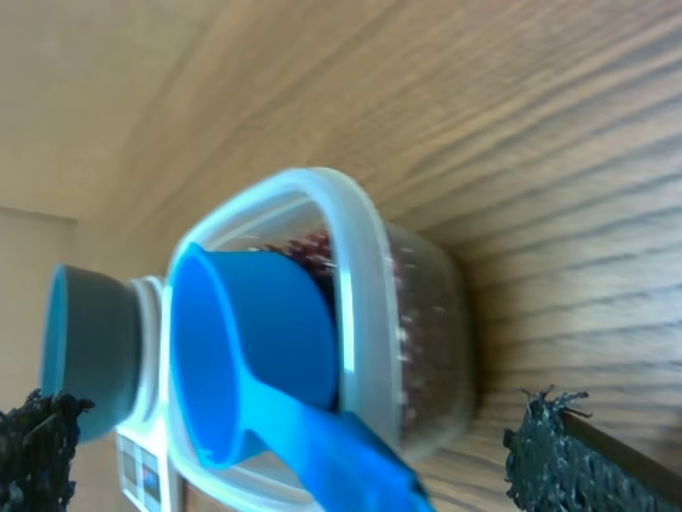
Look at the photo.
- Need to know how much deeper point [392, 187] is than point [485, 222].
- About 0.042m.
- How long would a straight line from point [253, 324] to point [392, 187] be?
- About 0.106m.
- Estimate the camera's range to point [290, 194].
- About 0.158m.
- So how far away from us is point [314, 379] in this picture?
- About 0.145m.
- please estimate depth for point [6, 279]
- About 1.003m.
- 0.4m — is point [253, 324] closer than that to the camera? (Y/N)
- Y.
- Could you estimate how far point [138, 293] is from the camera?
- About 0.411m.
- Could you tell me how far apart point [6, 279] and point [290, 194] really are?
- About 1.140m.
